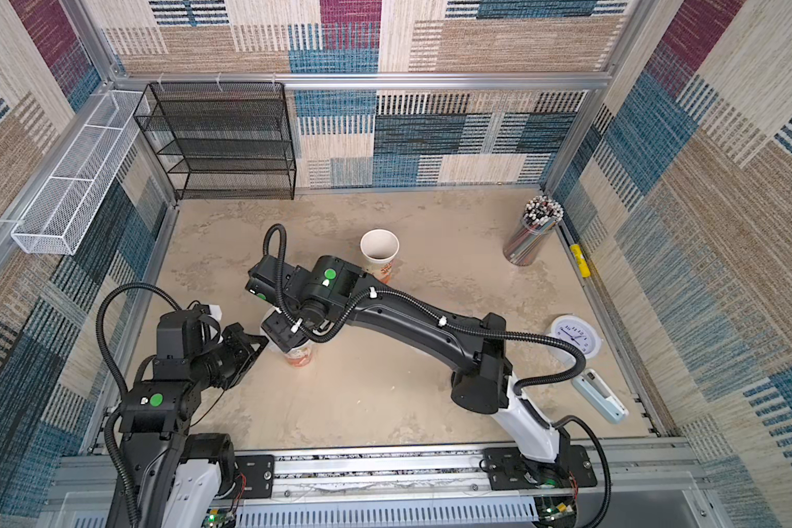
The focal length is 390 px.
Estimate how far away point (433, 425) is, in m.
0.812
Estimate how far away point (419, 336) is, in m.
0.499
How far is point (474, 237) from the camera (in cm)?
111.5
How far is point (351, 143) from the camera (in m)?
1.149
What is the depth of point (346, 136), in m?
1.129
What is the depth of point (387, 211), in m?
1.183
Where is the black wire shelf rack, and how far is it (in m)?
(213, 140), 1.125 m
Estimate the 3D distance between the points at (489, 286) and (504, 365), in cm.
47.5
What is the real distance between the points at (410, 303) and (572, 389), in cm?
58.9
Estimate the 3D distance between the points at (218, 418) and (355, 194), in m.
0.714
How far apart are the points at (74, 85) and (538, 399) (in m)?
1.199
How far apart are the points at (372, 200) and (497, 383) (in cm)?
79.2
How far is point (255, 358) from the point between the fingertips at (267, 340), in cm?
8.0
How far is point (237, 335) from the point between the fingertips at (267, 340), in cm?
10.6
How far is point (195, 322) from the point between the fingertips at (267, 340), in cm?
19.8
